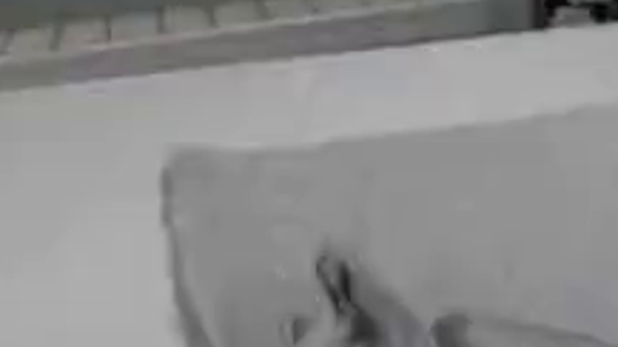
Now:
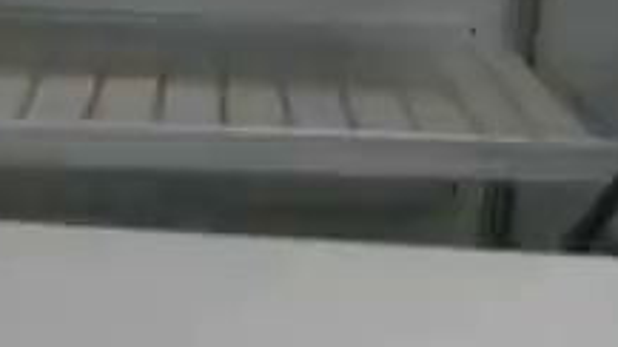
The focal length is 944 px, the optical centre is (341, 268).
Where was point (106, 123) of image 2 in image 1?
[69, 50]
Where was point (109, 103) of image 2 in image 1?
[69, 38]
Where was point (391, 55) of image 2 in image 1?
out of view
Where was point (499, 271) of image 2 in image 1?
[338, 60]
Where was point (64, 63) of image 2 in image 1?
[28, 22]
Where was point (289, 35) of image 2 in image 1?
out of view
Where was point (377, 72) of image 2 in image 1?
out of view
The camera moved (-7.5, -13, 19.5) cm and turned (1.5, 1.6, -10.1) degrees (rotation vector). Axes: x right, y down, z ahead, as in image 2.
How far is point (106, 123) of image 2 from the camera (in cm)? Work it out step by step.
In image 1: (69, 50)
Lens distortion: small
Corrected for the turn = (69, 50) rotated by (-1.5, -1.6, 10.1) degrees = (83, 28)
Disparity in y = 28 - 123 = -95 px
Pixels from centre = 28 - 268 = -240 px
Depth = (focal length × move down - pixels from centre × move ahead) / disparity = (944 × (-13) - (-240) × 19.5) / (-95) = (-12272 - (-4680)) / (-95) = -7592 / (-95) = 79.9 cm
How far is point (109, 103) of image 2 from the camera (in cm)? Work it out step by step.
In image 1: (69, 38)
Lens distortion: small
Corrected for the turn = (69, 38) rotated by (-1.5, -1.6, 10.1) degrees = (85, 16)
Disparity in y = 16 - 103 = -87 px
Pixels from centre = 16 - 268 = -252 px
Depth = (focal length × move down - pixels from centre × move ahead) / disparity = (944 × (-13) - (-252) × 19.5) / (-87) = (-12272 - (-4914)) / (-87) = -7358 / (-87) = 84.6 cm
